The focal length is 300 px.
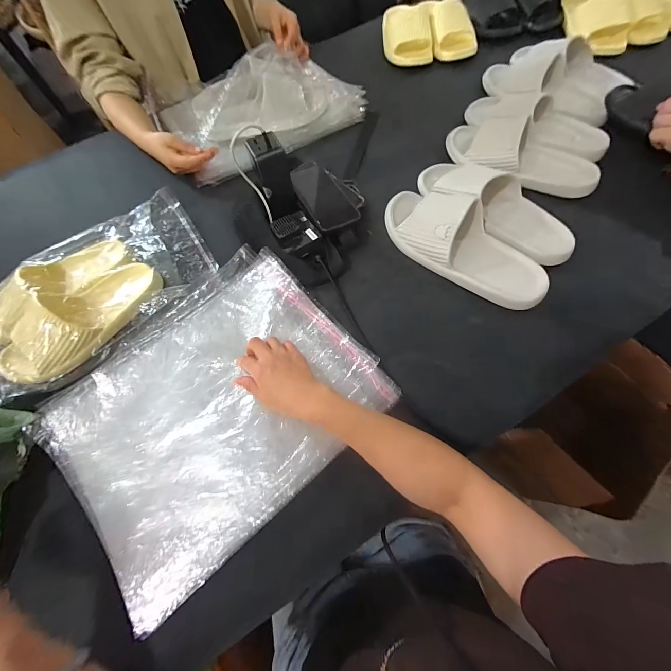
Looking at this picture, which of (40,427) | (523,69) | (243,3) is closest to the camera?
(40,427)

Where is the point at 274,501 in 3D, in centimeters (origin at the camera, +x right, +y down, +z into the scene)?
(-7.3, 19.9, 35.5)

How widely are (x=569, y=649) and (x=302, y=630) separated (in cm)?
44.9

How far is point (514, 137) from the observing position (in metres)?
0.512

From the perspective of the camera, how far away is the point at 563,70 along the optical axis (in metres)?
0.626

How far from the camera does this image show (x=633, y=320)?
441mm

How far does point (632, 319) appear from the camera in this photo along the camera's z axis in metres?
0.441

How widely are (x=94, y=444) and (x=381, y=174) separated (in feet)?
2.159

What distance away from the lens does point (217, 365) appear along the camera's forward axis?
17.55 inches

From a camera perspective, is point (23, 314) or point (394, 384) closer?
point (394, 384)

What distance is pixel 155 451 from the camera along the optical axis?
40.1 centimetres

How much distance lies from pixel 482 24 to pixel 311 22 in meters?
0.801

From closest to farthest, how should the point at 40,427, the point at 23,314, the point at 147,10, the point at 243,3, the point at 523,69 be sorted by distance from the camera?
the point at 40,427
the point at 23,314
the point at 523,69
the point at 147,10
the point at 243,3

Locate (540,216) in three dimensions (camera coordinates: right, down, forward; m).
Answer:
(0.340, -0.197, 0.493)

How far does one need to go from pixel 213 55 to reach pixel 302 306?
32.97 inches

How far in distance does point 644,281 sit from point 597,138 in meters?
0.312

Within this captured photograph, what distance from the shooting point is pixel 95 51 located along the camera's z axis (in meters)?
0.678

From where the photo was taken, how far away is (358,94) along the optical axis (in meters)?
0.668

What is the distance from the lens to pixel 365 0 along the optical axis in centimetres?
123.2

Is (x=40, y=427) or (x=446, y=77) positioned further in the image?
(x=446, y=77)

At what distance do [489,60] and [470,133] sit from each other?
1.160 ft

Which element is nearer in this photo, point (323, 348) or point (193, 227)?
point (323, 348)

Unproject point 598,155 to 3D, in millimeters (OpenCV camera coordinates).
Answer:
(501, -343, 564)
